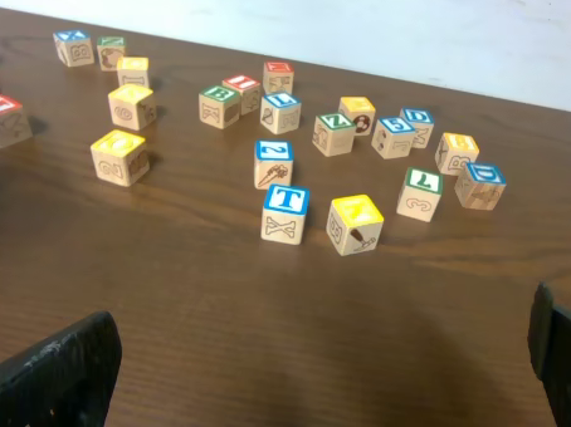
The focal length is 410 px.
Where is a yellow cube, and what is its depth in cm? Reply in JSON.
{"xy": [354, 219], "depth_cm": 28.4}
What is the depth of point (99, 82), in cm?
44.7
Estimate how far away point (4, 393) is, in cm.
6.2
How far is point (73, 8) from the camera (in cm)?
56.8
